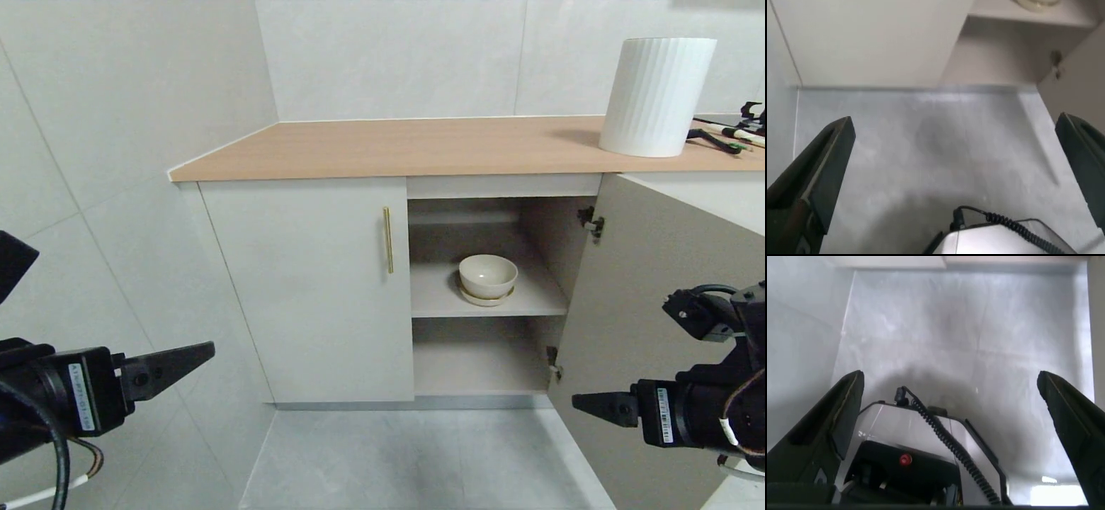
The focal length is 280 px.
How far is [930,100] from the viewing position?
0.980 metres

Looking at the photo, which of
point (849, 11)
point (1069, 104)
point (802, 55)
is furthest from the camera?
point (1069, 104)

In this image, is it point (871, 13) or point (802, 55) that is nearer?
point (871, 13)

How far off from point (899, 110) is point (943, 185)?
0.958ft

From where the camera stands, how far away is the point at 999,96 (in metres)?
1.066

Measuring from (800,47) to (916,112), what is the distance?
1.397ft

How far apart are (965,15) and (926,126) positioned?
419mm

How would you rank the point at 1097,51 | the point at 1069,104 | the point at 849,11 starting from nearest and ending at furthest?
the point at 849,11 → the point at 1097,51 → the point at 1069,104

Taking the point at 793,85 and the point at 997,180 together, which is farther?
the point at 997,180

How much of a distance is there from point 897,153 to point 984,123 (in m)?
0.342

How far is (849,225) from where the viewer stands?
2.444 feet

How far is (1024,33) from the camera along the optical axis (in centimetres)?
103.0

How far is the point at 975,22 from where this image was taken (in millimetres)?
983

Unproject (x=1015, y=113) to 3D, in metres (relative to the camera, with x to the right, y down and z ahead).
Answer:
(0.301, -0.052, 1.050)

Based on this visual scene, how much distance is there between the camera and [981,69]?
911 millimetres

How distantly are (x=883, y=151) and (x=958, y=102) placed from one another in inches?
13.16

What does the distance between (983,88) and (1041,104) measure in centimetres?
26.2

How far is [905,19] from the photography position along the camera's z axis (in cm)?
59.8

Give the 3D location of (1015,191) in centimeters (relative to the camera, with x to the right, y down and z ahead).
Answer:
(26.9, 21.9, 91.3)

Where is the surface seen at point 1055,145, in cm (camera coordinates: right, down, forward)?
(45.2, 7.0, 102.9)

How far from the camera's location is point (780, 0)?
19.93 inches

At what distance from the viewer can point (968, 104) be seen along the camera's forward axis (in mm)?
1014
